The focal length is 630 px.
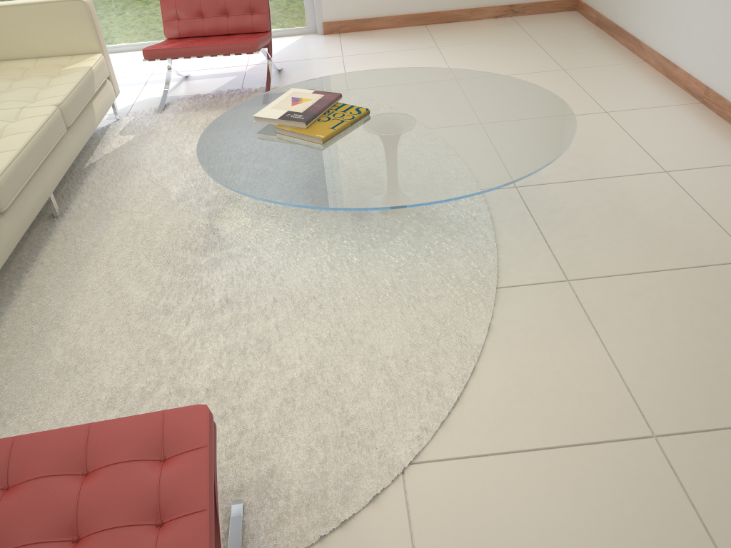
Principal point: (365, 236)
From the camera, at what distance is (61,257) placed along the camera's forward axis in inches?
105

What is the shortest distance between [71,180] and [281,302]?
1619mm

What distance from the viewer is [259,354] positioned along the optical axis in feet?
6.91

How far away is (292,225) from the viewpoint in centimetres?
275

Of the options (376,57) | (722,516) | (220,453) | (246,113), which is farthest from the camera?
(376,57)

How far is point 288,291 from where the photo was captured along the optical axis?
2.37 m

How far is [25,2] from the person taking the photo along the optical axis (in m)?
3.45

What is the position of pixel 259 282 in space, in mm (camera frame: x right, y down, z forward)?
(-407, 177, 2425)

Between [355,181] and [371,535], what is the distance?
114 cm

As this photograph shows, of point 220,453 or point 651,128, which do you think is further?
point 651,128

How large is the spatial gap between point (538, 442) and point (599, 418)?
20 centimetres

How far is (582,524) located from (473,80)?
1.99 metres

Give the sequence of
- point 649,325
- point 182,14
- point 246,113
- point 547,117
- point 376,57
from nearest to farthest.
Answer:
1. point 649,325
2. point 547,117
3. point 246,113
4. point 182,14
5. point 376,57

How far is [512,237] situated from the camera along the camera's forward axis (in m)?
2.56

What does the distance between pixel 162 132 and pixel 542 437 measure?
2810mm

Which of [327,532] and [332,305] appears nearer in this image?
[327,532]

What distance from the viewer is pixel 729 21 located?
10.5 ft

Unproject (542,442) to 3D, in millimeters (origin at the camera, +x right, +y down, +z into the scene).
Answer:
(490, 567, 1745)

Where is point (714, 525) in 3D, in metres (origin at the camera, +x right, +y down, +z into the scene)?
(0.84, 0.69, 1.51)

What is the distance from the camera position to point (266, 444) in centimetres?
180

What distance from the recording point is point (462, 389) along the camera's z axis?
1909mm

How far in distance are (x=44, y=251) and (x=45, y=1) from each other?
5.16 feet

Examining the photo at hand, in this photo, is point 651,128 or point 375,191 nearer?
point 375,191
